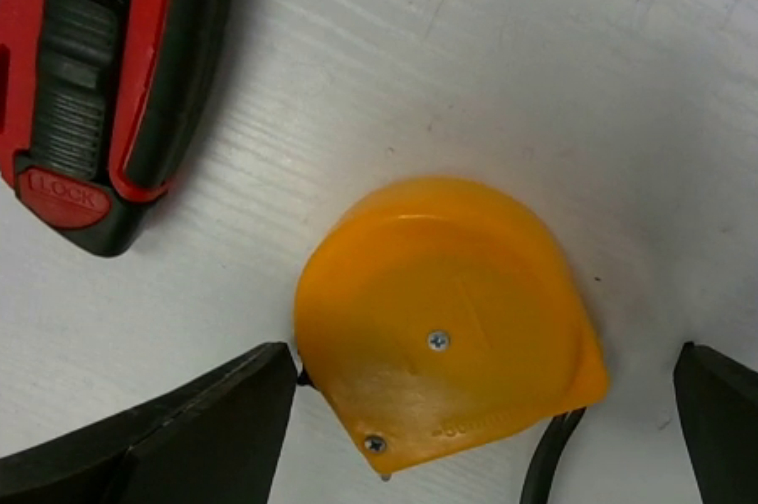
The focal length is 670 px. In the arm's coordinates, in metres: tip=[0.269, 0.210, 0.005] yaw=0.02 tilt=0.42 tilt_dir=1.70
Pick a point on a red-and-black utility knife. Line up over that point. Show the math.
Red-and-black utility knife: pixel (84, 54)
Spot straight below the gripper: (480, 358)
Offset right in the picture ~ -0.064 m
Offset up in the picture ~ 0.069 m
Picture right, in the arm's axes = (cos(yaw), sin(yaw)) = (cos(0.02), sin(0.02)) = (1.000, 0.020)
Picture up, in the arm's axes = (-sin(yaw), cos(yaw)) = (-0.020, 1.000)
Move = offset right * picture right + offset up * picture up = -0.064 * (1.000, 0.020) + 0.069 * (-0.020, 1.000) = (-0.065, 0.068) m
Target = tip + move = (0.269, 0.210) + (-0.065, 0.068) = (0.204, 0.278) m
Length of the move = sqrt((-0.065)**2 + 0.068**2) = 0.094 m
Lined up before the move (within 0.02 m)? 0.094 >= 0.02, so no
